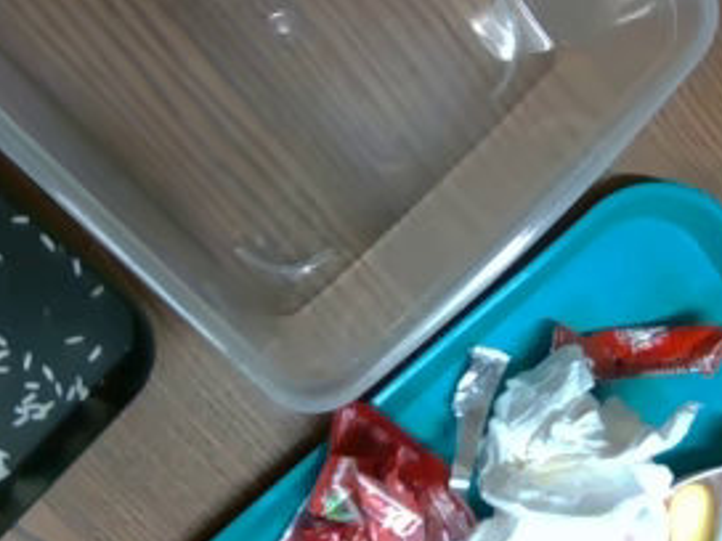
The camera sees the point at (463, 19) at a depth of 34.8 centimetres.
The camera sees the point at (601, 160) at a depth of 25.9 centimetres.
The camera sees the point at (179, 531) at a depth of 34.8 centimetres.
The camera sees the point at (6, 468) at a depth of 33.1 centimetres.
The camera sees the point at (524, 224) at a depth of 25.8 centimetres.
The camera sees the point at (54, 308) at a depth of 32.9 centimetres.
